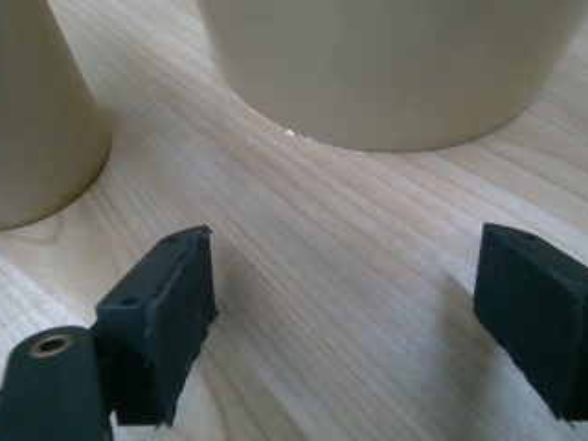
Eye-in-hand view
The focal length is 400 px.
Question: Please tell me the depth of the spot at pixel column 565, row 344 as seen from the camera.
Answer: 6.2 cm

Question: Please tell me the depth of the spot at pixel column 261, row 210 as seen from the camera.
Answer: 12.0 cm

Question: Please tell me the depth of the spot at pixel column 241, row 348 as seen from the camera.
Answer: 10.0 cm

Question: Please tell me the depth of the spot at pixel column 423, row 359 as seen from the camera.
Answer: 9.7 cm

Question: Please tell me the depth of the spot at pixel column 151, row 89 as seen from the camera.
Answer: 14.9 cm

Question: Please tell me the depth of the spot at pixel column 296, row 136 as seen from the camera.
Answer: 13.5 cm

